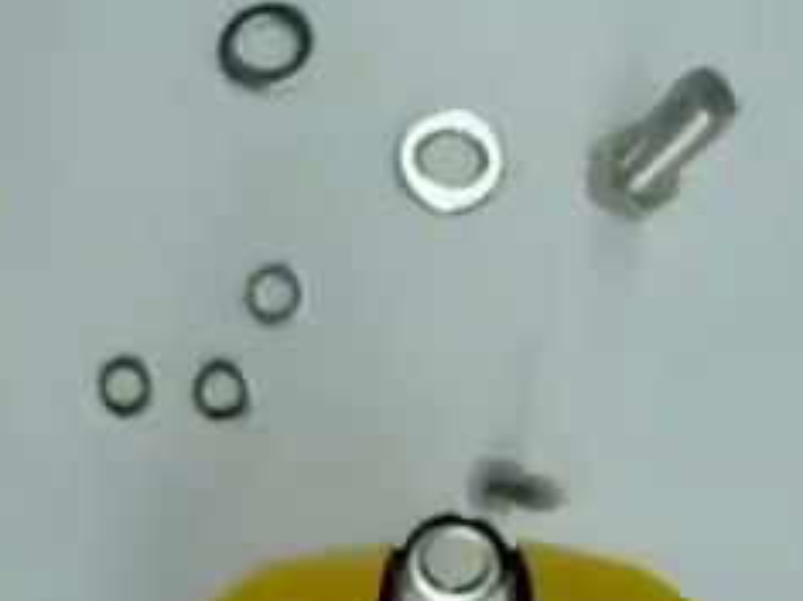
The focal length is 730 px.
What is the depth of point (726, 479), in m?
0.217
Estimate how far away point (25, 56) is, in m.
0.235
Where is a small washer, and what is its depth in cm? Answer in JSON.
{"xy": [257, 70], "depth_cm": 24.1}
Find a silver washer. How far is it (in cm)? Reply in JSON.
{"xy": [456, 121], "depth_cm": 24.1}
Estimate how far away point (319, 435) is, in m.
0.208
